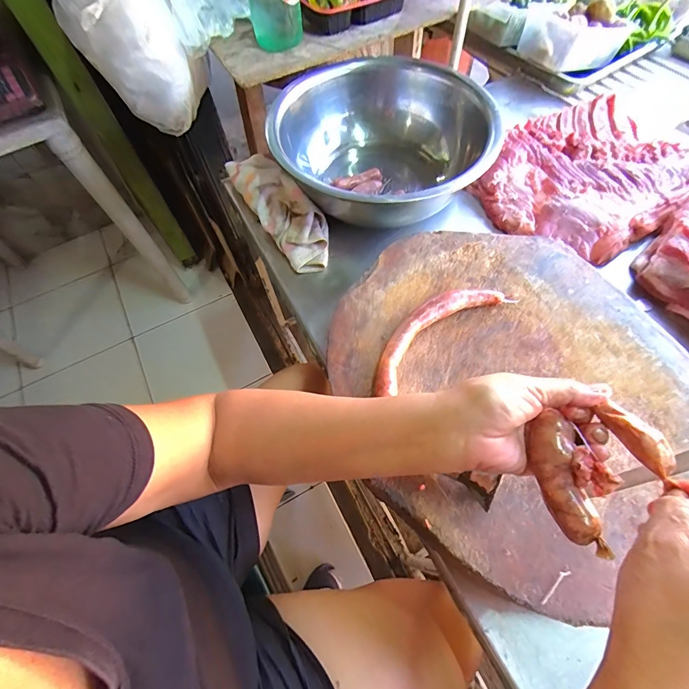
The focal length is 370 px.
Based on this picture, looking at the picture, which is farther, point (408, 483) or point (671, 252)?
point (671, 252)

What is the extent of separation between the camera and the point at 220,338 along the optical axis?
1392 mm

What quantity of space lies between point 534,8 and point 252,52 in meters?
0.61

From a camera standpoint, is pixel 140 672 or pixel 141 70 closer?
pixel 140 672

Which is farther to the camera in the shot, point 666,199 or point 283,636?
point 666,199

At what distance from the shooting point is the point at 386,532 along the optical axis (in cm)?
103.9

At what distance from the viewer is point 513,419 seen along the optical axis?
26.3cm

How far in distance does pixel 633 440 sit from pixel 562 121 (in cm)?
69.6

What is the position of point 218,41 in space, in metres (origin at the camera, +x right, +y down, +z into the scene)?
(-0.238, -0.572, 0.693)

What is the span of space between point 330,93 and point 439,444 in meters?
0.70

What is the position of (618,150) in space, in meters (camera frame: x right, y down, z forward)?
(0.479, -0.339, 0.642)

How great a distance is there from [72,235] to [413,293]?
5.568 ft

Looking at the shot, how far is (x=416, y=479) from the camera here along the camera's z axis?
363mm

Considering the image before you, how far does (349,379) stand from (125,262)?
4.557 ft

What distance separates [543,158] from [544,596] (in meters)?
0.66

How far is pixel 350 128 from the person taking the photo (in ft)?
2.30

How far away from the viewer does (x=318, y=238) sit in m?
0.60

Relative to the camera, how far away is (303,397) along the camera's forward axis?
1.084ft

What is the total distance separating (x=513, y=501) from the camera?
1.158ft

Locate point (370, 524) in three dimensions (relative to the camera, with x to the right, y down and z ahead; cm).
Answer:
(7.4, 52.0, 105.8)

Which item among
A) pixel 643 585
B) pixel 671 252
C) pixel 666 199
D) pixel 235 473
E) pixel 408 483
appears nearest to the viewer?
pixel 643 585

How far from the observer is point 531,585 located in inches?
12.67

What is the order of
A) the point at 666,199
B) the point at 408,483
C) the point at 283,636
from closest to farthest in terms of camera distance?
the point at 408,483, the point at 283,636, the point at 666,199
